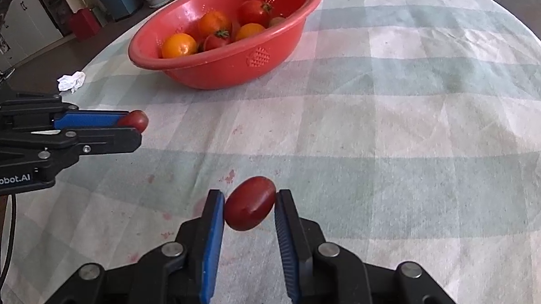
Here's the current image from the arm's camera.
Does nudging the red tomato located at (250, 202) on its right side, as the camera sees it, move it closer or farther, relative to the white tissue?
Answer: Closer
Rotating the picture 90 degrees counterclockwise, which would sit farther right, the red tomato located at (250, 202) or the white tissue?
Answer: The red tomato
If a reach ended at the white tissue instead of the red tomato located at (250, 202), which way must the arm go to fix it, right or left?
Answer: Right
Reading the photo as a north-up map, which of the white tissue or the red tomato located at (250, 202) would you reach first when walking in from its southern edge?
Answer: The red tomato
